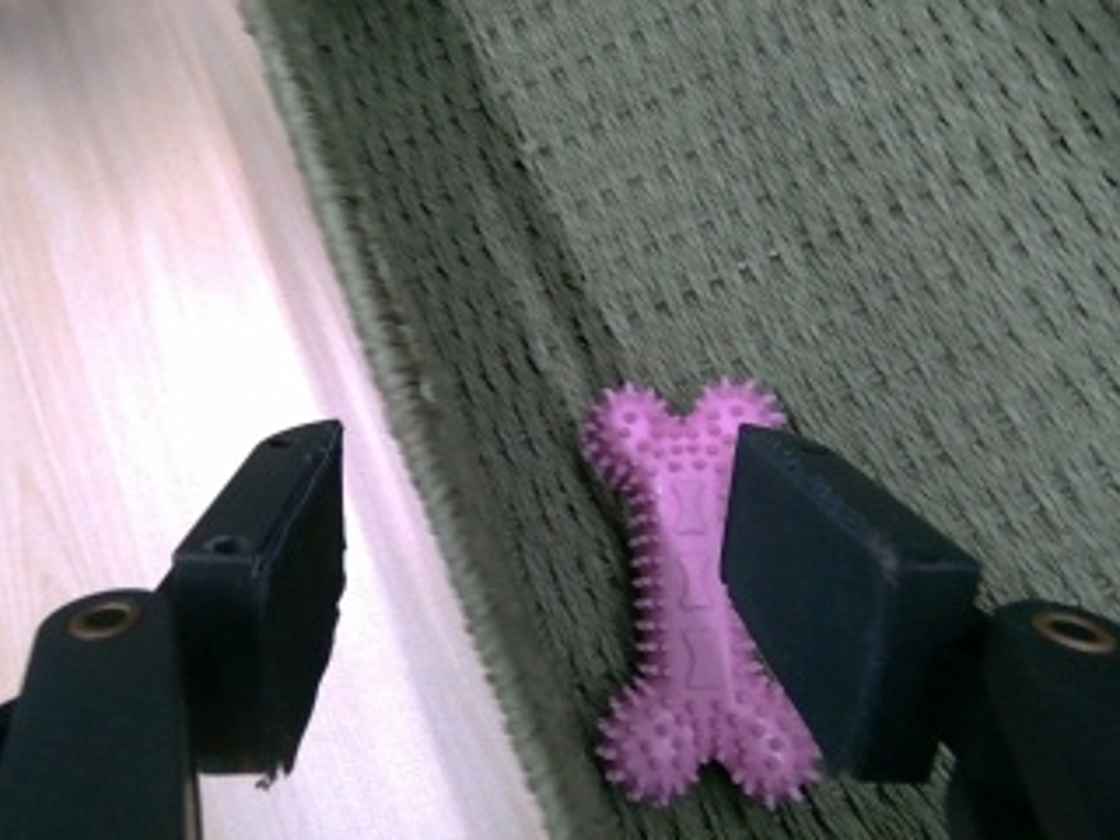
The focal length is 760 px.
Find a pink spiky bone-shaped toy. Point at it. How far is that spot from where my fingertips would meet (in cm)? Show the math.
Where the fingertips would meet: at (521, 464), depth ~ 11.2 cm
Pink spiky bone-shaped toy: at (687, 607), depth ~ 20.3 cm
Ahead = object depth - fingertip depth = 20.3 - 11.2 = 9.1 cm
Right of the fingertips ~ 5.2 cm
Down from the fingertips ~ 4.4 cm
Total distance = sqrt(ahead**2 + right**2 + down**2) = sqrt(9.1**2 + 5.2**2 + 4.4**2) = 11.4 cm
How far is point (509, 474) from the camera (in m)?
0.252
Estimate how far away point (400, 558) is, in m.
0.259
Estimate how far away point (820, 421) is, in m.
0.238
